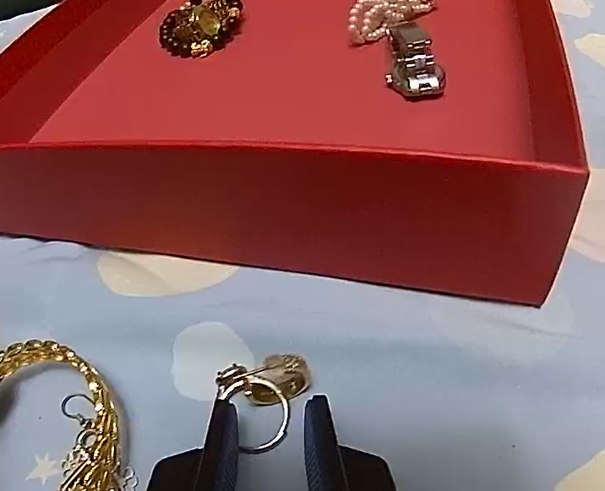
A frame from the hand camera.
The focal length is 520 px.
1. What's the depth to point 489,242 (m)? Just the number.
0.121
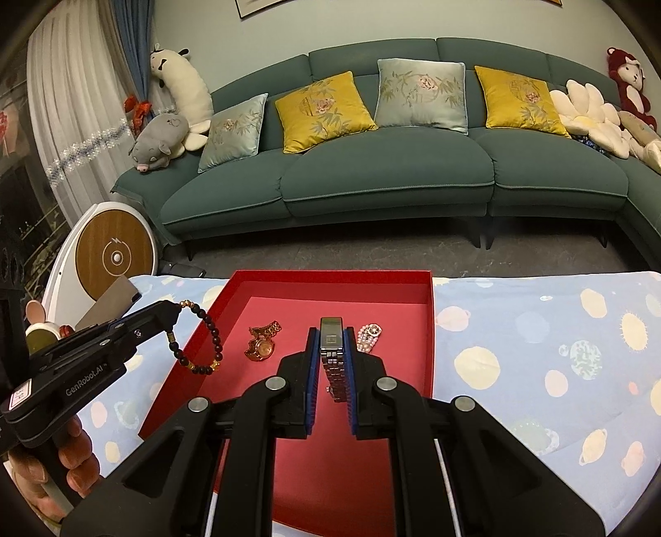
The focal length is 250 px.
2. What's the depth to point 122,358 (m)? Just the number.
0.091
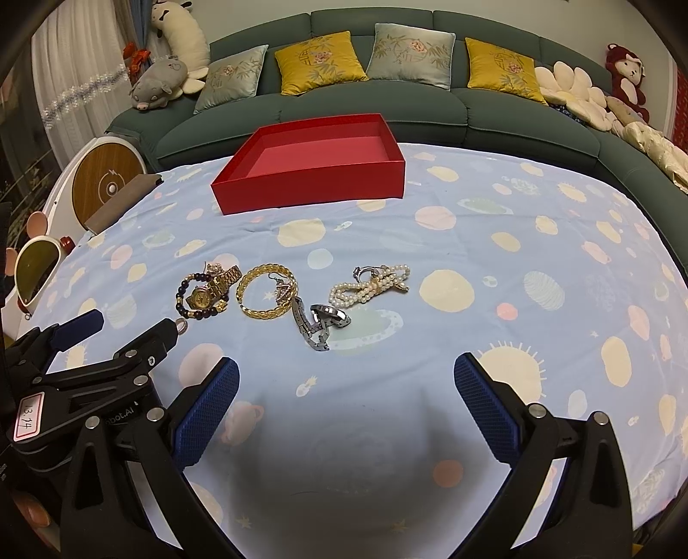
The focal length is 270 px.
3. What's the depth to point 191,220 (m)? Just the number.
0.337
